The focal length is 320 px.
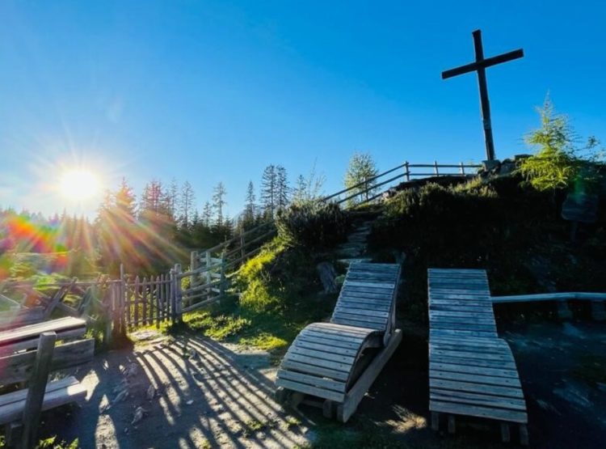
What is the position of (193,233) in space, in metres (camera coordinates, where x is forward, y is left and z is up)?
(25.52, 8.64, -0.70)

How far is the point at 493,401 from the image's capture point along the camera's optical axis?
11.1ft

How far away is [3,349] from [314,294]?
6.39m

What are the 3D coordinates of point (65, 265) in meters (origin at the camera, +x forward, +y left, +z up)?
(21.64, 15.92, -2.76)

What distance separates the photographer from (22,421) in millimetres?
3293

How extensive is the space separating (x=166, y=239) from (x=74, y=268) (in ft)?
20.1

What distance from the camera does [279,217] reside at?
36.3ft

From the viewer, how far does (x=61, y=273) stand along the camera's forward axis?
67.1ft

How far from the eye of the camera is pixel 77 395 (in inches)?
163

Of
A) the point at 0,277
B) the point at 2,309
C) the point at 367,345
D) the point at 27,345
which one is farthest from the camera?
the point at 0,277

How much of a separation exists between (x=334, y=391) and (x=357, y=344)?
2.21 feet

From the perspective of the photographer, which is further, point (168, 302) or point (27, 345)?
point (168, 302)

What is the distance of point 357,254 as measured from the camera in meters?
9.22

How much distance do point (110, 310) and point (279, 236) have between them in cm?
565

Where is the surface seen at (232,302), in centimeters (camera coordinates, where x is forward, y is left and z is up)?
(1030, 225, -250)

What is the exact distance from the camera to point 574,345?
5.59m

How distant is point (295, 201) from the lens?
12.1 m

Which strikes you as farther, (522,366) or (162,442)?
(522,366)

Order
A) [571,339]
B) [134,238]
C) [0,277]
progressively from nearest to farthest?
[571,339], [0,277], [134,238]

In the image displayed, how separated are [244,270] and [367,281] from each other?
21.3ft

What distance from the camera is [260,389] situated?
15.9 feet

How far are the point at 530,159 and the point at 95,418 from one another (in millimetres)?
11436

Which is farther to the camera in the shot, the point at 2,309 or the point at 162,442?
the point at 2,309
